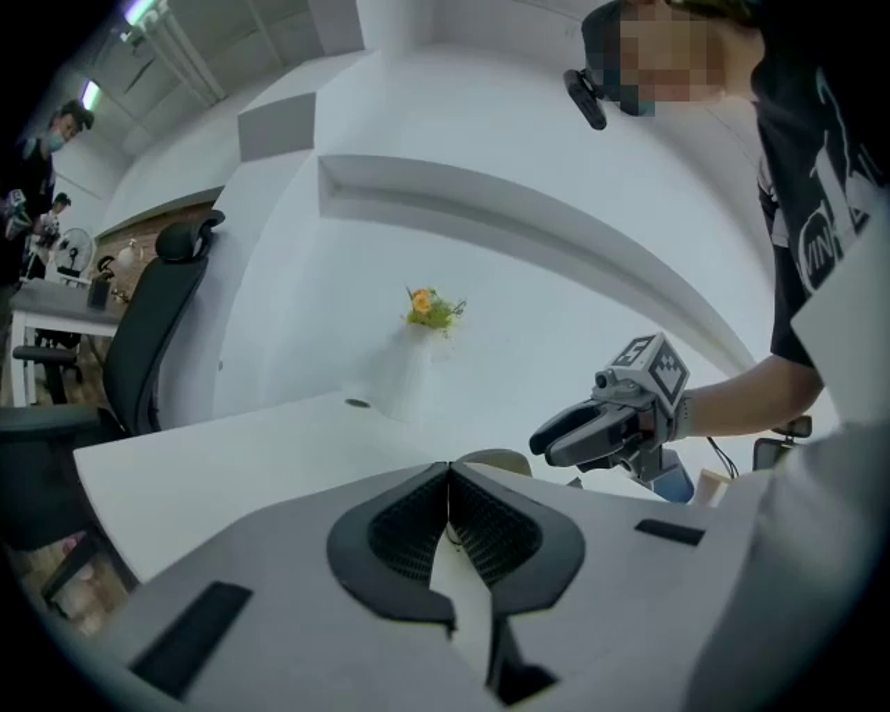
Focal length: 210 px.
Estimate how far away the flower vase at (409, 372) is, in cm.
52.5
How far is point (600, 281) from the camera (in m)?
0.68
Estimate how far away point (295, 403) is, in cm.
37.7
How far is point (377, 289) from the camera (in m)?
0.63
